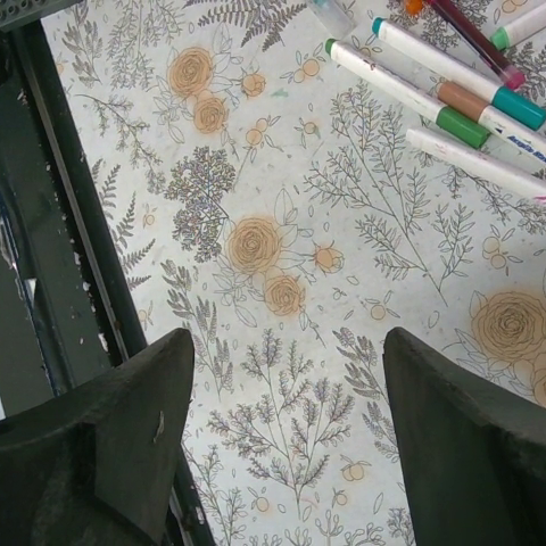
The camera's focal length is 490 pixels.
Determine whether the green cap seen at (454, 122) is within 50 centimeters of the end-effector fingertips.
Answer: yes
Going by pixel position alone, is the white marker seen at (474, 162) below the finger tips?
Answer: no
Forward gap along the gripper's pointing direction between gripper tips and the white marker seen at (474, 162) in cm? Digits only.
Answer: 15
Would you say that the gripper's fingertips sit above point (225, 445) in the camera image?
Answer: yes
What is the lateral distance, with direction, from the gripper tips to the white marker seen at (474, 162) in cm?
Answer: right by 11
